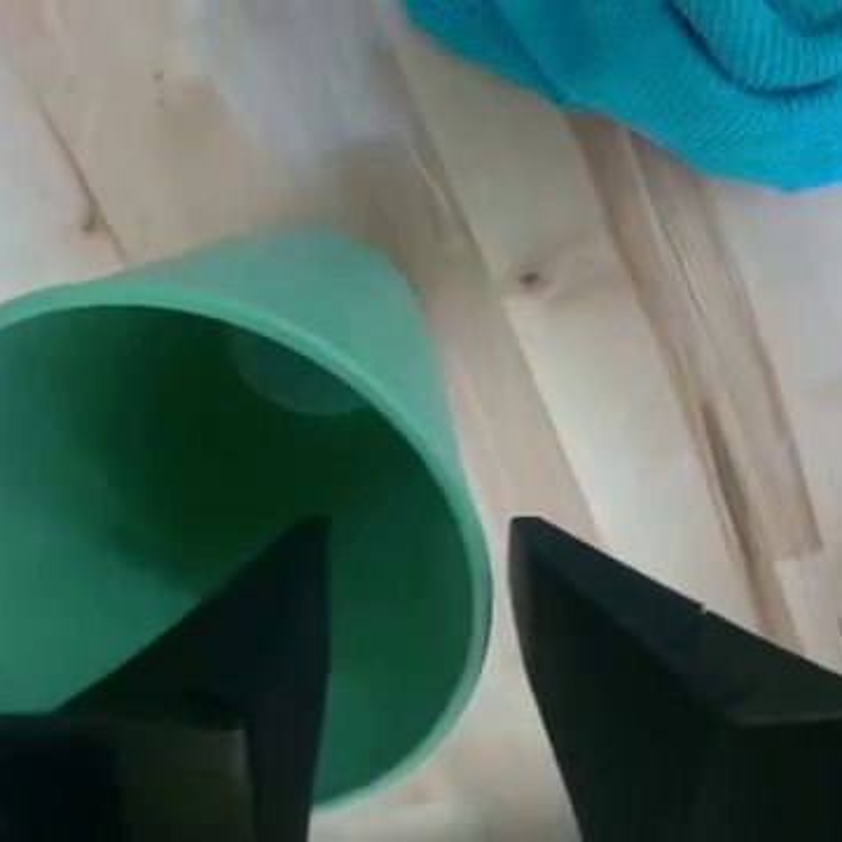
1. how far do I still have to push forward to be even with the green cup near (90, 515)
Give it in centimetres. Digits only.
3.8
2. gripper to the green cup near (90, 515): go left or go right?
left
